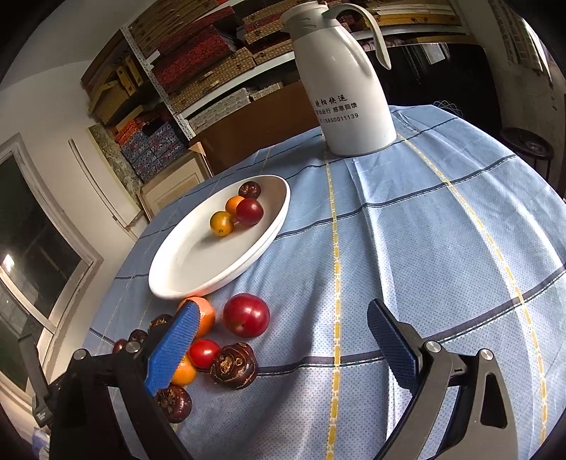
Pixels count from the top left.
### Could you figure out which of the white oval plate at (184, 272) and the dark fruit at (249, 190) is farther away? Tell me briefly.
The dark fruit is deeper.

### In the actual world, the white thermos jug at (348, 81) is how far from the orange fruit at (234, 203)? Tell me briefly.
The distance is about 26.8 cm.

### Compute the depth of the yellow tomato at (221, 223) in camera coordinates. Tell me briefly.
The camera is 30.9 cm from the yellow tomato at (221, 223).

